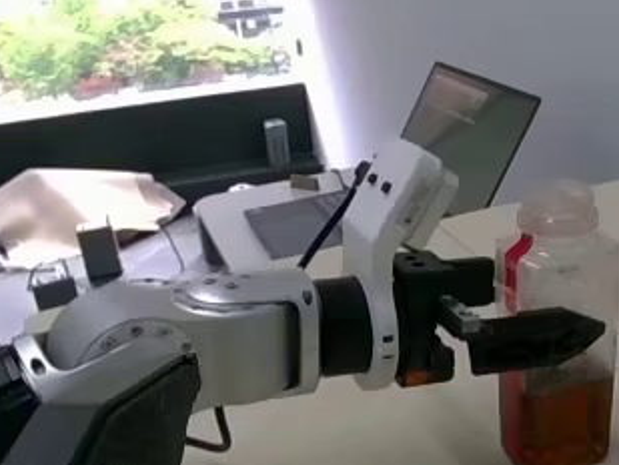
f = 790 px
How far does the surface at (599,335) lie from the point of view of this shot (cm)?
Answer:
37.0 cm
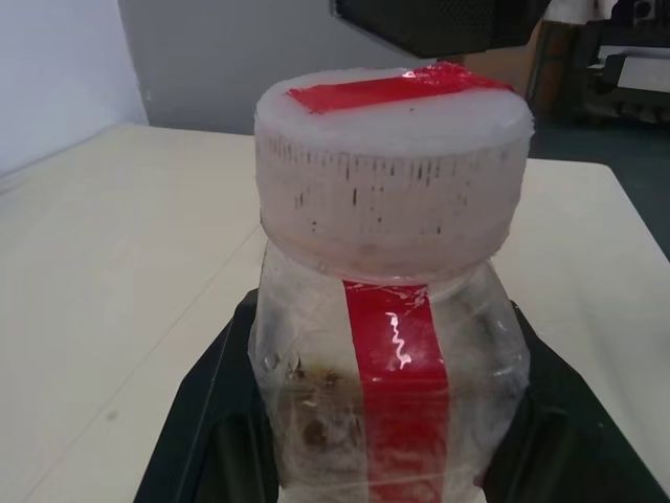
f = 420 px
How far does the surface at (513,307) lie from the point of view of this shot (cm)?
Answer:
7.2 cm
